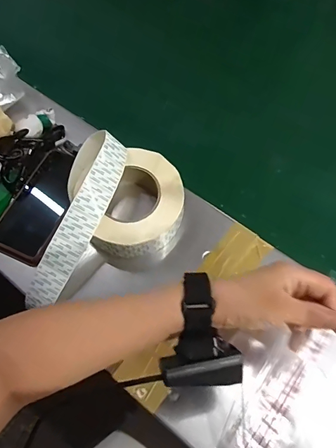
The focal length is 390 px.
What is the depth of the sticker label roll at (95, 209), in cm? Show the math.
Endpoints: (106, 131), (43, 307)
Real size ≈ 22.5 cm
Size in pixels = √((106 - 43)² + (307 - 131)²) = 187 px
Distance = focal length · real size / size in pixels = 390 · 22.5 / 187 = 46.9 cm
